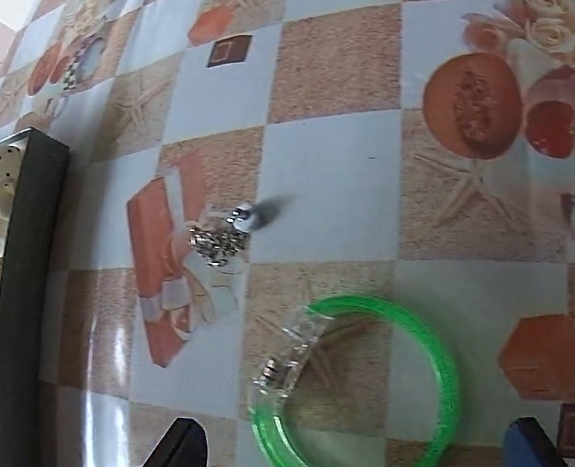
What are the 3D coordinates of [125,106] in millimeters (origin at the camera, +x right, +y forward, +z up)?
(-104, 272, 83)

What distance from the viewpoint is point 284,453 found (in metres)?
0.16

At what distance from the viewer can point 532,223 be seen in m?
0.15

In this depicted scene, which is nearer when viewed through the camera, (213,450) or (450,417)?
(450,417)

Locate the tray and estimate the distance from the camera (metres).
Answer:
(30, 282), 0.251 metres

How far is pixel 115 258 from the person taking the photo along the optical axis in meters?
0.24

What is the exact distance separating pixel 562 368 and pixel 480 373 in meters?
0.03

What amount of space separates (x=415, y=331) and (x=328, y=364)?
4.1 centimetres

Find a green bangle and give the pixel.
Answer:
(444, 371)

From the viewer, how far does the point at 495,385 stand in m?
0.14

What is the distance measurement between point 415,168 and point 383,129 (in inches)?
0.93

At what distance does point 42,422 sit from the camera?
0.24m

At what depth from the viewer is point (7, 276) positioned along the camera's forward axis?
0.769 ft

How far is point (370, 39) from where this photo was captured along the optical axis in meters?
0.21

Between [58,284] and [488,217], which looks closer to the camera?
[488,217]

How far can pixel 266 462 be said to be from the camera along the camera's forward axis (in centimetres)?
17.0

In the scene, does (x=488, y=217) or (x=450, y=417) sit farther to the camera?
(x=488, y=217)

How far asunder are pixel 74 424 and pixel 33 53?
1.117 ft

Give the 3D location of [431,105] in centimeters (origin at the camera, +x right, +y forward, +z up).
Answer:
(5.9, 18.2, 5.6)
